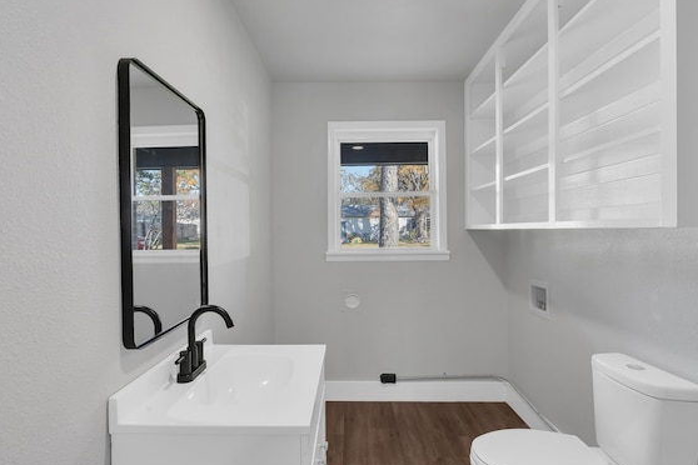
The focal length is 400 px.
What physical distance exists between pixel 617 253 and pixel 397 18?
1.64 m

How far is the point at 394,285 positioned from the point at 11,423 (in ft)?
8.72

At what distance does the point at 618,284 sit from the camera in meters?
1.86

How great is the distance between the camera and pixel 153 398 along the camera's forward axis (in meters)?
1.18

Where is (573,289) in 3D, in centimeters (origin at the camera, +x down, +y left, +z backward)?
(31, -121, -222)

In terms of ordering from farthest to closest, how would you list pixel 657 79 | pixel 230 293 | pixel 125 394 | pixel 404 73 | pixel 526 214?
pixel 404 73 > pixel 526 214 > pixel 230 293 > pixel 657 79 > pixel 125 394

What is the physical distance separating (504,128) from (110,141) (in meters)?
2.19

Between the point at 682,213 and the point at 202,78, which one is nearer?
the point at 682,213

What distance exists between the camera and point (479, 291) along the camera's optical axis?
3.19m

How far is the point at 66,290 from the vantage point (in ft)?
2.83

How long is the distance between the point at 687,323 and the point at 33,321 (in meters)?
1.97

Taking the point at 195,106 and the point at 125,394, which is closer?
the point at 125,394

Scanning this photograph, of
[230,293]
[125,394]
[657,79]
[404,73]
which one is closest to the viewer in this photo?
[125,394]

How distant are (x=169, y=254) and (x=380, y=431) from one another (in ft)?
6.57

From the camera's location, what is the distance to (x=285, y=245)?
316 centimetres

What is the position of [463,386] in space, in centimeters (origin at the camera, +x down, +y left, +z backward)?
(121, -89, -317)

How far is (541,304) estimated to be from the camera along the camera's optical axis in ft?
8.71

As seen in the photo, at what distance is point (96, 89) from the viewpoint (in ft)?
3.23

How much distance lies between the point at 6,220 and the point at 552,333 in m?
2.62

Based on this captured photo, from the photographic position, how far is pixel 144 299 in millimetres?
1166

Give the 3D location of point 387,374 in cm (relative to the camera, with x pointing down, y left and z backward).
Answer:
(111, -30, -316)

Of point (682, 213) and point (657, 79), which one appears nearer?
point (682, 213)

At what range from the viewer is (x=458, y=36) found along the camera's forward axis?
8.21 feet
